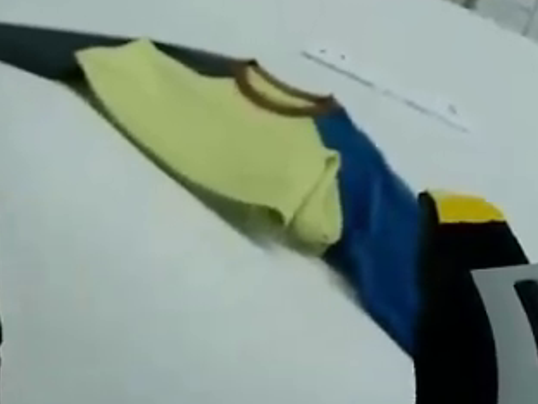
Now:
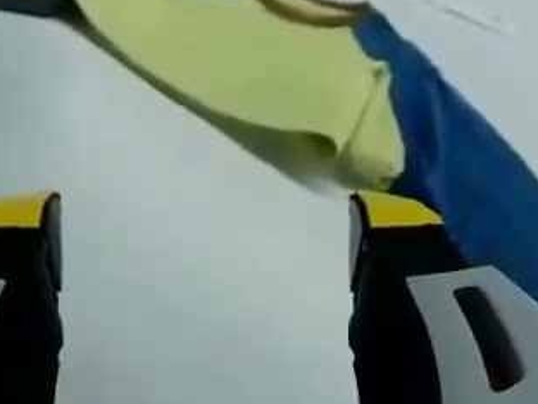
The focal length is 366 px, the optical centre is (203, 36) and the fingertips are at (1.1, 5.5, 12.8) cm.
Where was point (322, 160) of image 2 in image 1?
[273, 227]
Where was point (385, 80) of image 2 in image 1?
[334, 167]
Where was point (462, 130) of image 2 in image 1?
[395, 213]
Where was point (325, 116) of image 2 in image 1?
[278, 194]
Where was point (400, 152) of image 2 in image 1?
[338, 226]
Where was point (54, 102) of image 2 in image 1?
[60, 158]
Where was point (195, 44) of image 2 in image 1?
[180, 121]
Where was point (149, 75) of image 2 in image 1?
[139, 143]
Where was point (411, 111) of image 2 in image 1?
[353, 194]
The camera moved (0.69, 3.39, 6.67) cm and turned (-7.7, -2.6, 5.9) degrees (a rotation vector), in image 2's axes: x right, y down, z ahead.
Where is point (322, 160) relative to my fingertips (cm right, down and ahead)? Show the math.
Match in image 1: (273, 227)
Lens distortion: too large to triangulate
Depth by eye ≈ 23.2 cm
Right of the camera ≈ 8.1 cm
Down from the camera ≈ 8.5 cm
Offset = (right, down, depth) - fingertips = (8.1, 8.5, 23.2) - (1.1, 5.5, 12.8) = (7.0, 3.0, 10.4) cm
If I closed now, would that point be between the fingertips? no
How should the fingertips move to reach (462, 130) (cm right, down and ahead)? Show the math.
Match in image 1: (395, 213)
Lens distortion: too large to triangulate
Depth by eye ≈ 23.4 cm
Right of the camera ≈ 20.9 cm
Down from the camera ≈ 7.6 cm
Offset = (right, down, depth) - fingertips = (20.9, 7.6, 23.4) - (1.1, 5.5, 12.8) = (19.8, 2.1, 10.6) cm
If I closed now, would that point be between the fingertips? no
